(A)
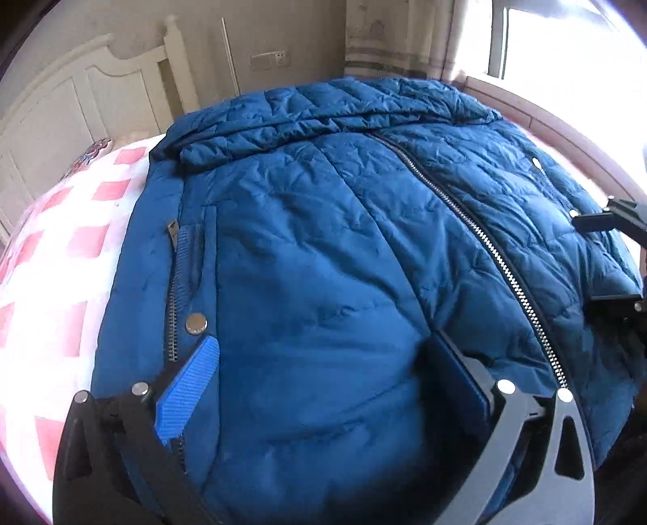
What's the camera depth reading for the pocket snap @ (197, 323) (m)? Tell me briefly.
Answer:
Depth: 0.104 m.
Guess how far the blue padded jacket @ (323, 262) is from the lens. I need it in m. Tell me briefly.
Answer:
Estimated at 0.116 m.
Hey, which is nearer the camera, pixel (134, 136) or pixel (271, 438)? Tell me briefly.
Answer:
That would be pixel (271, 438).
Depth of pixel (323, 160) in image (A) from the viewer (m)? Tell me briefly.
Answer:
0.173 m, roughly.
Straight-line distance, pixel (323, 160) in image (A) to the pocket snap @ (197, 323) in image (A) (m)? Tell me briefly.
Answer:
My estimate is 0.140 m.
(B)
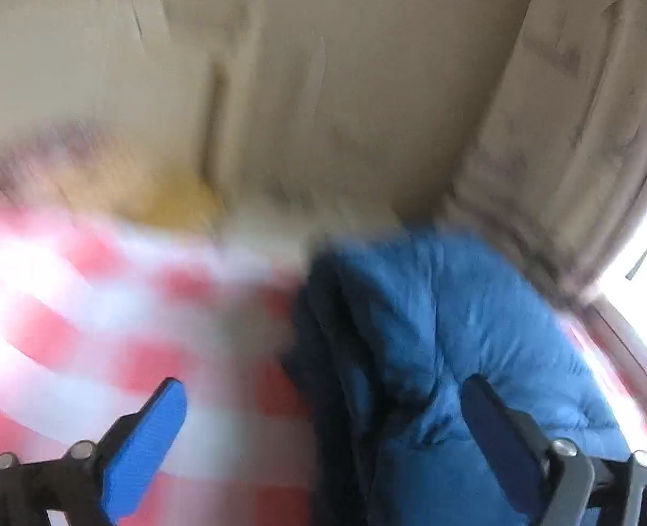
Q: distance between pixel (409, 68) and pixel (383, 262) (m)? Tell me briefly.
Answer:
That's roughly 0.899 m.
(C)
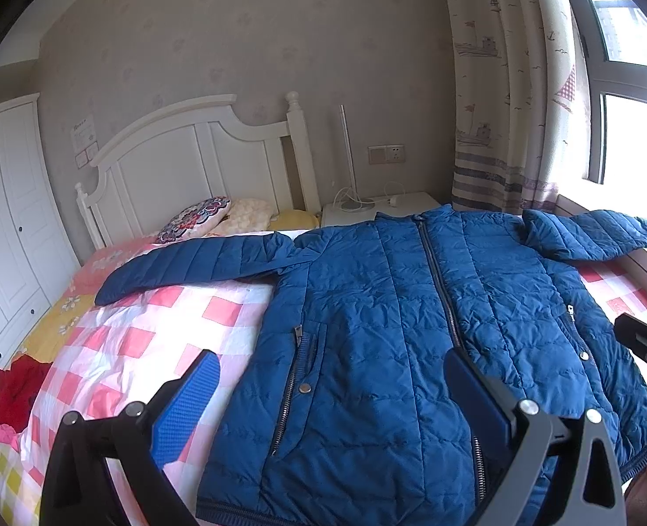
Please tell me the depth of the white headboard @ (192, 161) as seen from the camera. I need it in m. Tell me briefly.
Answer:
1.126 m.
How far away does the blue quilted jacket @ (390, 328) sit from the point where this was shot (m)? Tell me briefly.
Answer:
I'd estimate 0.301 m.
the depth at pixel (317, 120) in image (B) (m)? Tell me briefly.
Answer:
0.915 m, roughly.
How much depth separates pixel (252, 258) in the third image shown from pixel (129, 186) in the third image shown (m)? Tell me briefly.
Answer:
I'd say 0.660 m.
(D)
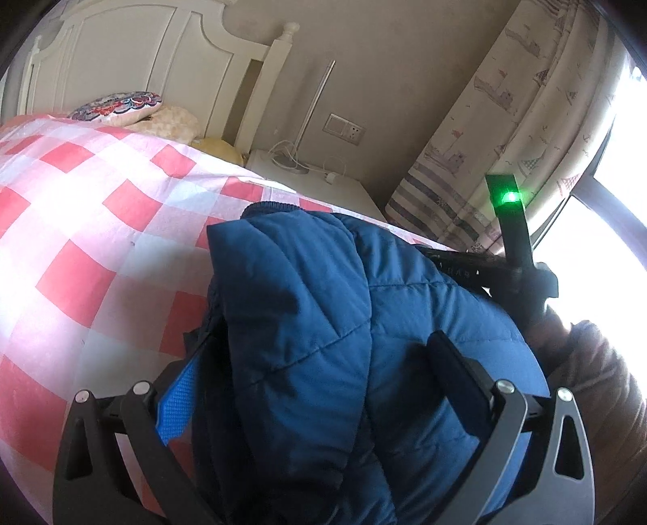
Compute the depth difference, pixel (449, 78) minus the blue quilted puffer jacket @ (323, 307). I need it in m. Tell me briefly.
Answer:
That's about 0.677 m.
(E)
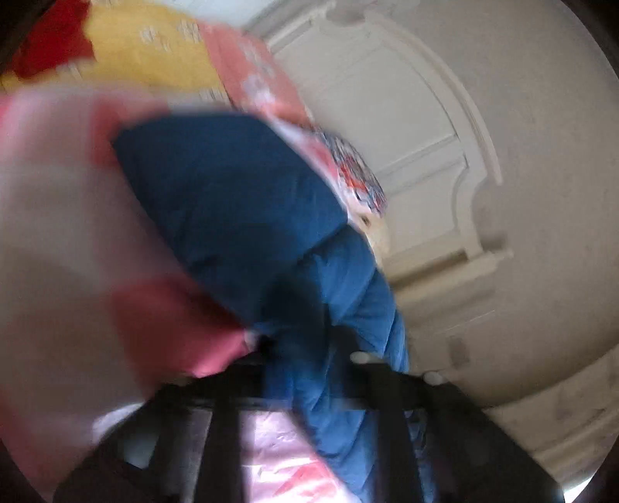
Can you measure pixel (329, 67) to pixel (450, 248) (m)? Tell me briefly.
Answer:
approx 0.928 m
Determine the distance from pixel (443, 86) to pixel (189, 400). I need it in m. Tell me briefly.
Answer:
Estimated: 1.068 m.
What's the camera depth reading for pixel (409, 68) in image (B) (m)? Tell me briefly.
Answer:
I'd estimate 0.861 m.
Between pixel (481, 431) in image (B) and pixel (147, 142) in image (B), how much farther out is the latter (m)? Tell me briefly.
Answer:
That's about 0.746 m.
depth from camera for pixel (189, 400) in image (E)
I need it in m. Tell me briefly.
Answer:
Around 0.054 m.
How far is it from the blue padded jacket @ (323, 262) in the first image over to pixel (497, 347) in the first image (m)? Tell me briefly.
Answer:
The distance is about 0.092 m.
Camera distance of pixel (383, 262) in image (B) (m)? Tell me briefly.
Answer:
It's about 0.221 m away.
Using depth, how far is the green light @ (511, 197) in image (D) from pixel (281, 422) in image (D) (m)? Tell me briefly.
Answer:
I get 0.241 m.
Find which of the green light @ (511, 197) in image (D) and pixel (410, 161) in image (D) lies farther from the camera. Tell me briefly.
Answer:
Pixel (410, 161) in image (D), it's more distant.
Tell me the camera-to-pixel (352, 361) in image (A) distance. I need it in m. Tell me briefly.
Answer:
Around 0.094 m.
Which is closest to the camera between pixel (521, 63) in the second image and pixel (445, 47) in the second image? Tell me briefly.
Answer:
pixel (521, 63) in the second image
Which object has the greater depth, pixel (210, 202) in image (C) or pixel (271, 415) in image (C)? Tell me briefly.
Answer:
The more distant is pixel (210, 202) in image (C).
